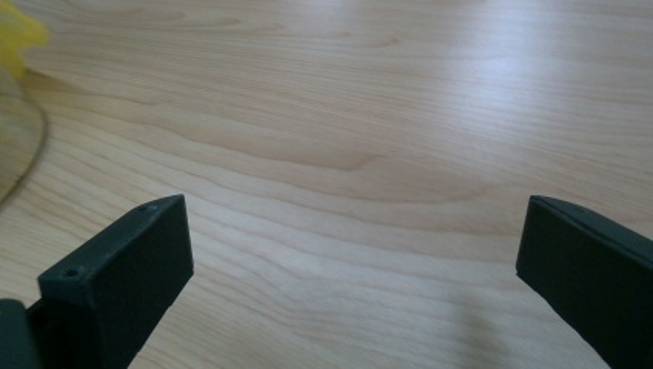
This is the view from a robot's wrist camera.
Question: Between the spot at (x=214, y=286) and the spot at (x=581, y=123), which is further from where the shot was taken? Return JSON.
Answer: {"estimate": "spot at (x=581, y=123)"}

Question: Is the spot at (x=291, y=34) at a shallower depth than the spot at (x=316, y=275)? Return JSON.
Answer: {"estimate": false}

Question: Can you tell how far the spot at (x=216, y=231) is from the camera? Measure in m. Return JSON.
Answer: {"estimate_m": 0.142}

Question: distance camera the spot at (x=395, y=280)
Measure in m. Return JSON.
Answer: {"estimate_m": 0.123}

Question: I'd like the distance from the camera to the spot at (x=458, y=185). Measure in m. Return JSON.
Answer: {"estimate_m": 0.144}

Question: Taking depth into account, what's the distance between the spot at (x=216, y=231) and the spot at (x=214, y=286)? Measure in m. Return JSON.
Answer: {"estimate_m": 0.024}

